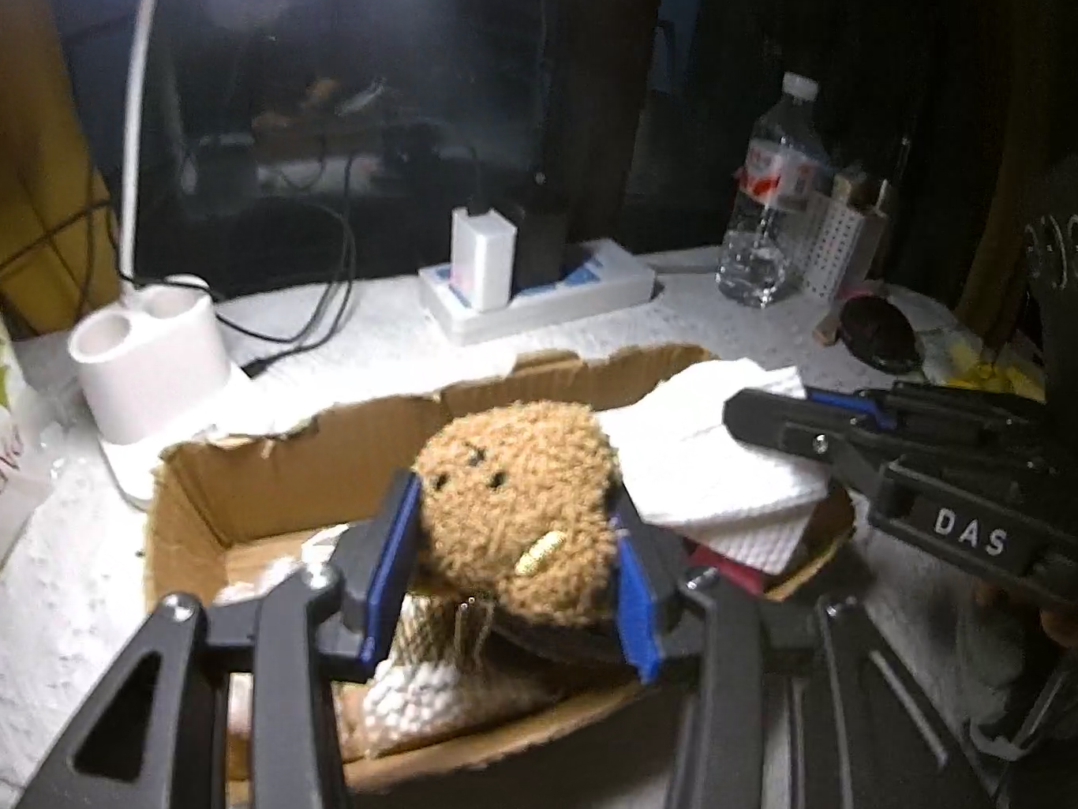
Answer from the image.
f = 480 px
Judged by distance to the camera, the brown fuzzy toy versus the cardboard box seen at (237,505) is closer.
direction to move the white cloth seen at (745,502) to reach the cardboard box seen at (237,505), left or right: left
If the robot picked up the white cloth seen at (745,502), it would carry it to the brown fuzzy toy by moving it to the left in the frame.
